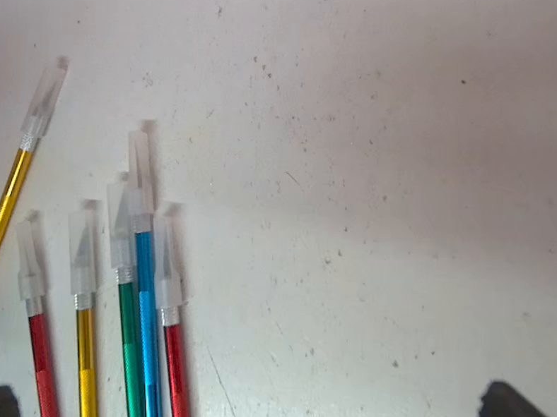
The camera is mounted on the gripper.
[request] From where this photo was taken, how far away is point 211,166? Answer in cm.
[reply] 23.5 centimetres
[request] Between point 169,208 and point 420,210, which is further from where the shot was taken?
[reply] point 169,208
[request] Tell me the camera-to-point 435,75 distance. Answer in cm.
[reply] 19.8 centimetres
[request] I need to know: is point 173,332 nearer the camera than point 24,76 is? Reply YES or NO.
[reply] YES
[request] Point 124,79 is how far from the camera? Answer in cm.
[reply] 25.6 centimetres
